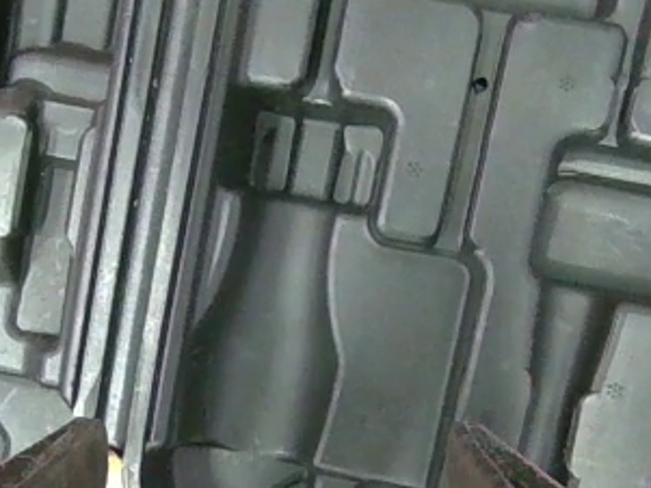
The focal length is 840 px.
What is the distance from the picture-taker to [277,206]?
0.20m

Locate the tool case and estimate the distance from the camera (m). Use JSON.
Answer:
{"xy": [533, 145], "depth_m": 0.178}

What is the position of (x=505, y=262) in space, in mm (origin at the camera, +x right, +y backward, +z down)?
(38, -178, 4)

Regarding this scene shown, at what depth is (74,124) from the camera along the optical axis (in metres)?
0.19

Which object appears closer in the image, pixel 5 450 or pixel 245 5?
pixel 245 5

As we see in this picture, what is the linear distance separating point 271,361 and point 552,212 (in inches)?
2.83

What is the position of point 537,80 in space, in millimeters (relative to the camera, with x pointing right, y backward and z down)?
(44, -178, -33)

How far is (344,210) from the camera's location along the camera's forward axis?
19.4 cm

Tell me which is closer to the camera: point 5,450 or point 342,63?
point 342,63

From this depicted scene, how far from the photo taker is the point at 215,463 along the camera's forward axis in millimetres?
199

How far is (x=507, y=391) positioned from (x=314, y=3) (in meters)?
0.09

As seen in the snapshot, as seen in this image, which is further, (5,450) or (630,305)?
(5,450)

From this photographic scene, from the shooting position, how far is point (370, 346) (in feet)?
0.62

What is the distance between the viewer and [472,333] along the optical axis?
180 mm

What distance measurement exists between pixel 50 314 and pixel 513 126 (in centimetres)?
11.1

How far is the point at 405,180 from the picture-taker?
180 mm

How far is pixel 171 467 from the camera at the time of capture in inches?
7.61

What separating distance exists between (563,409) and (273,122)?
0.09 m
